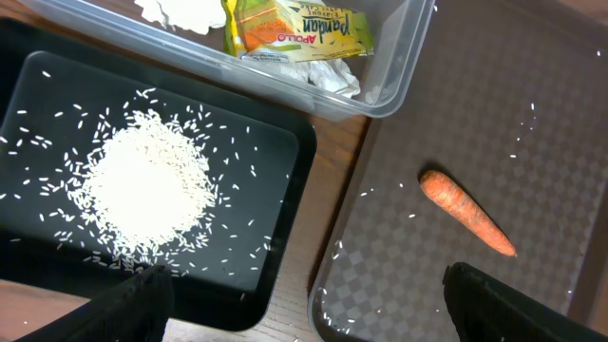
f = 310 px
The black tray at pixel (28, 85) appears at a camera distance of 26 cm.
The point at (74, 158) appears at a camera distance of 27 cm.
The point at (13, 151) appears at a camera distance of 26 cm.
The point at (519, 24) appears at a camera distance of 33 cm.
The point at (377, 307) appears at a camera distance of 31 cm.
